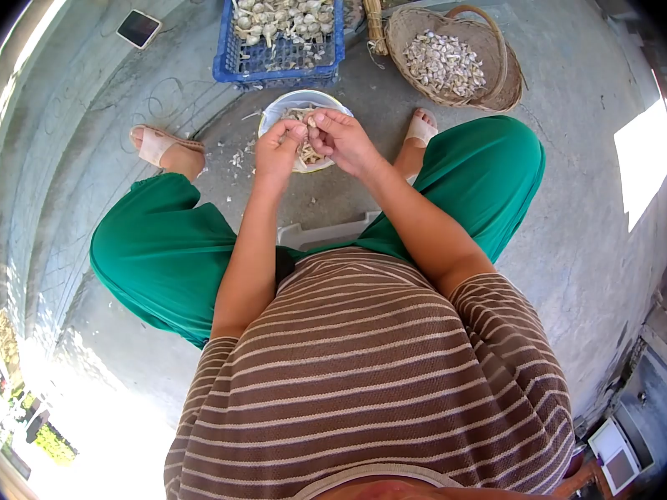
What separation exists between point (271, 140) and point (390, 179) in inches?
7.13

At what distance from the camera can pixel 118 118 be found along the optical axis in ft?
1.710

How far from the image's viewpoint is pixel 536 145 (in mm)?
279

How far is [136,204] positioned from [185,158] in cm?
32.9

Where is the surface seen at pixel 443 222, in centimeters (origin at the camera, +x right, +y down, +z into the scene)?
(15.9, -4.0, 34.6)

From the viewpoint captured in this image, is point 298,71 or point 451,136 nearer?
point 451,136

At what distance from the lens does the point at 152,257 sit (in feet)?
0.912

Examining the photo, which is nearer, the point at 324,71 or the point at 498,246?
the point at 498,246

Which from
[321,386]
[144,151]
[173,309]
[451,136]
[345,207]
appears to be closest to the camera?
[321,386]

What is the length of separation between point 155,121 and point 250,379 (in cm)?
74.1

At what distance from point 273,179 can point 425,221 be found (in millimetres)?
223

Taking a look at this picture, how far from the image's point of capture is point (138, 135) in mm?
468

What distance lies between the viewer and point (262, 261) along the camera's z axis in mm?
355

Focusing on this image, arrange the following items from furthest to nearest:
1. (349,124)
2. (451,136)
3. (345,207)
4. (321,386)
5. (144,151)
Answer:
(345,207) → (144,151) → (451,136) → (349,124) → (321,386)

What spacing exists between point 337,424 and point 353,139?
34.5cm

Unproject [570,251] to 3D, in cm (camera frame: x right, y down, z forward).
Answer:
(121.1, -0.9, 88.9)

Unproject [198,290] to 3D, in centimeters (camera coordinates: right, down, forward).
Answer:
(-19.7, 5.7, 33.6)

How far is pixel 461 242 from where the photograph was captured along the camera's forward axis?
335 mm

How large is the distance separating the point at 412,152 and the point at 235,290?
58.3 cm

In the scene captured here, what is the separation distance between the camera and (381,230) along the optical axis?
47.8 cm

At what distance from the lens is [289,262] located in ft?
1.382

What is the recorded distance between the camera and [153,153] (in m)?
0.515

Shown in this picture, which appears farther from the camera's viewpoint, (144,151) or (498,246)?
(144,151)
